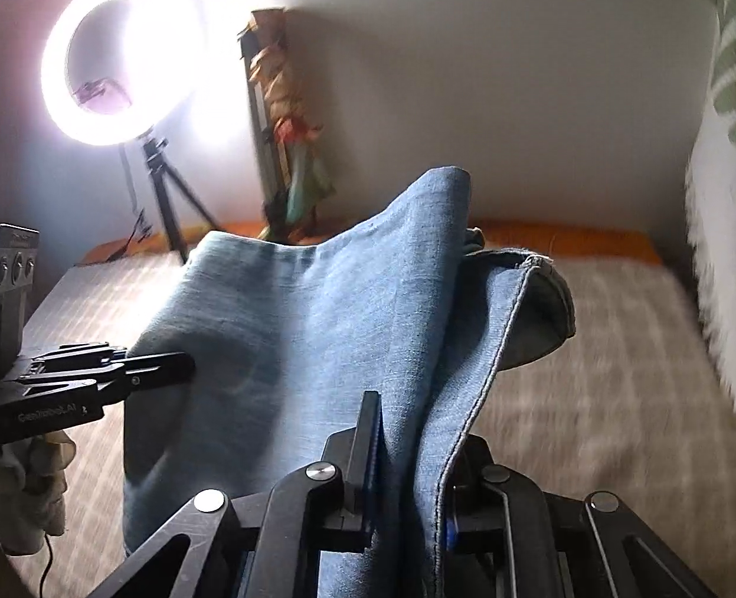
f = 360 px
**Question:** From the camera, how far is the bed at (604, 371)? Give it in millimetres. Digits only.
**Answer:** 273

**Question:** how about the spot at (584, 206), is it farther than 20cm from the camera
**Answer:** Yes

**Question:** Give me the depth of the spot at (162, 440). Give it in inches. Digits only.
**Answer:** 6.6

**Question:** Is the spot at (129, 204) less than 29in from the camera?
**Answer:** Yes

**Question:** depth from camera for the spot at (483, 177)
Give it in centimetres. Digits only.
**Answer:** 41.3

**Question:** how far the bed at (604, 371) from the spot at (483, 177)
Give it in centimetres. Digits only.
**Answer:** 26.6

